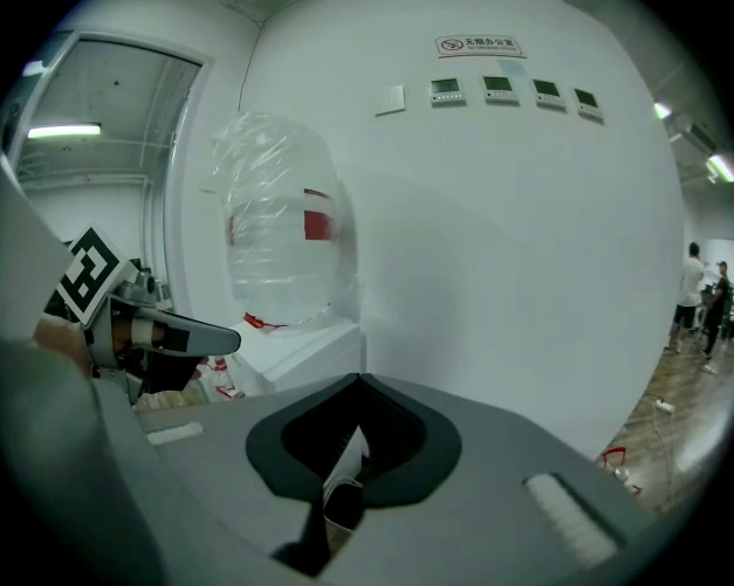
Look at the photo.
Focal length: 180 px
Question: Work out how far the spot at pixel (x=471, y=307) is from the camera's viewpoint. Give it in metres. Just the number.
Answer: 0.361

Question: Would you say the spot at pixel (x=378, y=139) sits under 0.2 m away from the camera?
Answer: no

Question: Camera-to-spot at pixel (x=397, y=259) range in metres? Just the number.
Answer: 0.413

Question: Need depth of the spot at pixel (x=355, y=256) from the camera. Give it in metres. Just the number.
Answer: 0.461

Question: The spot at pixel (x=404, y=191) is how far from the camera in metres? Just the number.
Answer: 0.369

